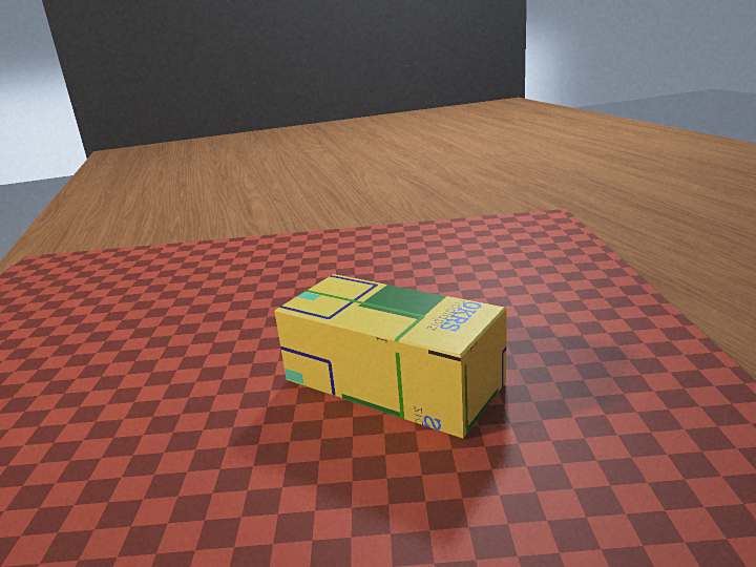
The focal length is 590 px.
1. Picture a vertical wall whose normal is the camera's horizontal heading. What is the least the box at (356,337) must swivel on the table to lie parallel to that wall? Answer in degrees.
~33°
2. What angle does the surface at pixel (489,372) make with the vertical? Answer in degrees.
~0°
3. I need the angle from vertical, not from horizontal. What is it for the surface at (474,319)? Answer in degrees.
~90°
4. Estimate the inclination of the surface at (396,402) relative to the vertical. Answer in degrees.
~0°
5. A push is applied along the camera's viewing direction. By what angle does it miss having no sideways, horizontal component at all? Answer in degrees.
~66°
